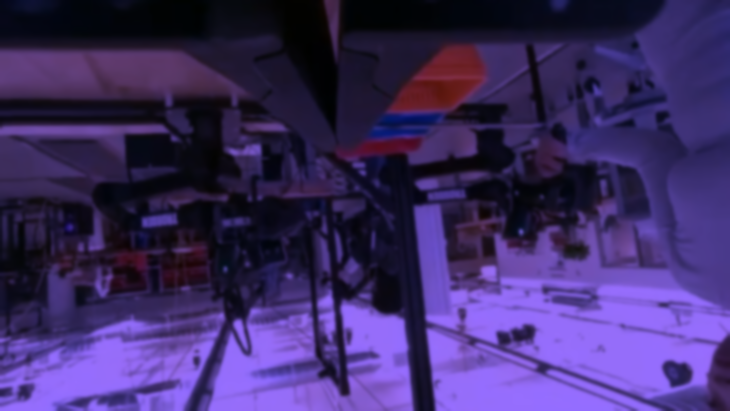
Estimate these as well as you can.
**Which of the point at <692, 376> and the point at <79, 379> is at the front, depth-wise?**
the point at <692, 376>

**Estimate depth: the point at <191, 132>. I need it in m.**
0.76 m

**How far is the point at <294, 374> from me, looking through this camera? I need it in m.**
4.44 m

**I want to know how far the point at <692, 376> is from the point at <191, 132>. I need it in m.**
4.68 m

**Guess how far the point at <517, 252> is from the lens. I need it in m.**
4.72 m

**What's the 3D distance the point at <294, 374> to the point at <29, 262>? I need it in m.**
3.41 m

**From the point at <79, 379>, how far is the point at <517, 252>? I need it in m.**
5.25 m

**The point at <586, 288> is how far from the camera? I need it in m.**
4.40 m

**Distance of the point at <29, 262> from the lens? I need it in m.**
4.82 m

